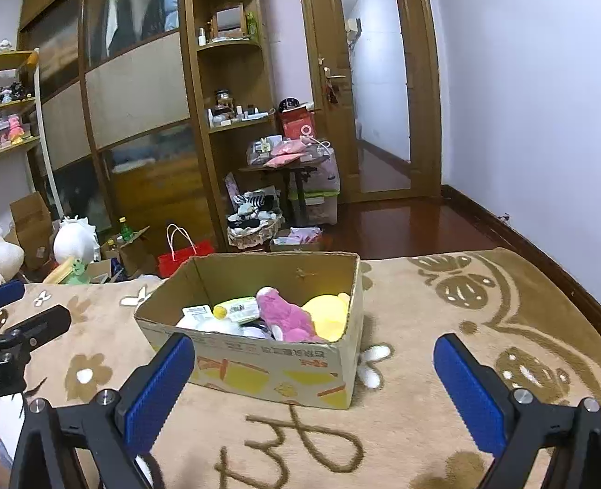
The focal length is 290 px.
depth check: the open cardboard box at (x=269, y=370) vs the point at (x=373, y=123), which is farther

the point at (x=373, y=123)

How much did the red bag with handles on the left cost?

I can't tell what the red bag cost from the photo.

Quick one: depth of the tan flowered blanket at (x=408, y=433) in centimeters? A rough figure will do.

22 cm

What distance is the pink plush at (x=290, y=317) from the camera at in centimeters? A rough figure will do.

28 cm

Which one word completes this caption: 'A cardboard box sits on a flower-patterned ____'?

Blanket

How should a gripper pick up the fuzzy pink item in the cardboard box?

Close gently around its soft body and lift it straight up, clear of the box's sides.

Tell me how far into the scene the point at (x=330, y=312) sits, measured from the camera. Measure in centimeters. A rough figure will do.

32 cm

